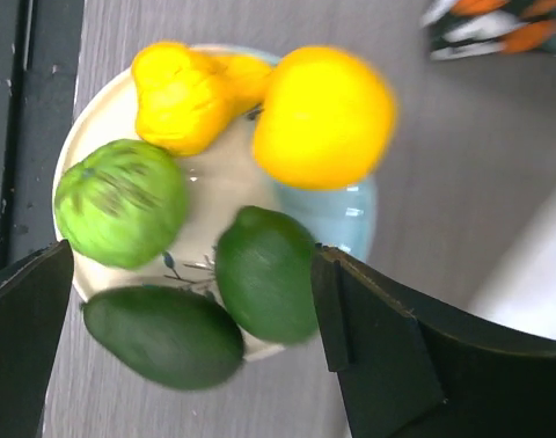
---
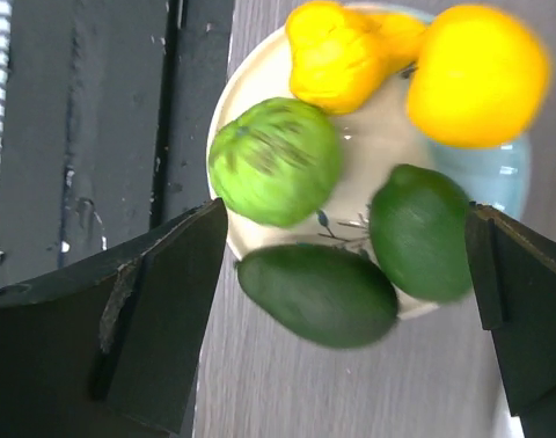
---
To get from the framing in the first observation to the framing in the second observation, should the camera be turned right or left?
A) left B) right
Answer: A
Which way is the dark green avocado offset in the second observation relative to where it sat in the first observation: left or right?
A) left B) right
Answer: B
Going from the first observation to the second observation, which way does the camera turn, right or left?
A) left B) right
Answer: A
